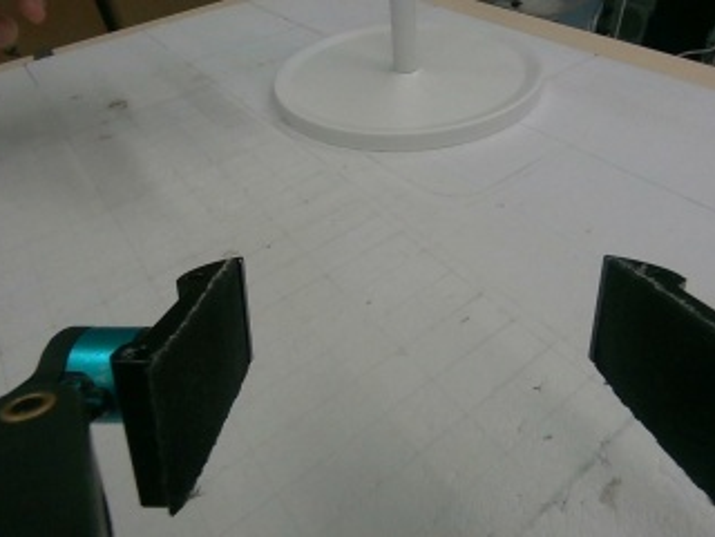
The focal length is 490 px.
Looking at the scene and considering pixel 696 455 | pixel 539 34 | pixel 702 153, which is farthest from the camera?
pixel 539 34

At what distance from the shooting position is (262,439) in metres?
0.183

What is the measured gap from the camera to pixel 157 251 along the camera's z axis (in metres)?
0.268

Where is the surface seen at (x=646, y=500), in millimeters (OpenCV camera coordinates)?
(93, 75, 153)

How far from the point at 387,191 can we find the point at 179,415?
0.226 m

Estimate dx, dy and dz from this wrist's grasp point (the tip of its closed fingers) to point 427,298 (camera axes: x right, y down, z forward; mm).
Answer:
(21, 8, 111)

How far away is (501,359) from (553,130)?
18.8cm

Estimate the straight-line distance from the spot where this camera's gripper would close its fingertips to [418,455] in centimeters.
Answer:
8.5

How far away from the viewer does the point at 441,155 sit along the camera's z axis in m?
0.307

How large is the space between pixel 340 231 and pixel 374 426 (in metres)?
0.115

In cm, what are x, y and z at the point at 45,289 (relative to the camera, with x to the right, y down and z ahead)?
(-16.2, 1.1, 25.6)

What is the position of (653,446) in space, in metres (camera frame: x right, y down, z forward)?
(0.103, 0.062, 0.165)

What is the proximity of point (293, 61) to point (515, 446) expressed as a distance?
14.16 inches

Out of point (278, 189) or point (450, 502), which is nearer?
point (450, 502)

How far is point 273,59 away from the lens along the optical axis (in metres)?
0.447

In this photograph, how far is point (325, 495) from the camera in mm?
166

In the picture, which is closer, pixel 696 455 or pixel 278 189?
pixel 696 455

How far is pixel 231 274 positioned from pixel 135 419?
3.8 cm

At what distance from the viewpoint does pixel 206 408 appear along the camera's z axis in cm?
8.4

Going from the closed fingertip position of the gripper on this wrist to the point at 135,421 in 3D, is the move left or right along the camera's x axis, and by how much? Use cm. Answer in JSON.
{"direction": "left", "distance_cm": 4.3}

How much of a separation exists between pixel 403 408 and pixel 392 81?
0.268m

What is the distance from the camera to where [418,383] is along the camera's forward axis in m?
0.192

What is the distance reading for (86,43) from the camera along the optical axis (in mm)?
530

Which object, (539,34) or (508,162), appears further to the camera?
(539,34)

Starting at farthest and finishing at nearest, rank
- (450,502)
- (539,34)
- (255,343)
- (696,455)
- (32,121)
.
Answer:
(539,34), (32,121), (255,343), (450,502), (696,455)

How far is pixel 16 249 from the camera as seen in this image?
0.925 feet

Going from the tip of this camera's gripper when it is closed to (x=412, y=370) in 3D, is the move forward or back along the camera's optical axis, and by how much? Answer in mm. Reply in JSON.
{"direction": "forward", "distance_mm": 85}
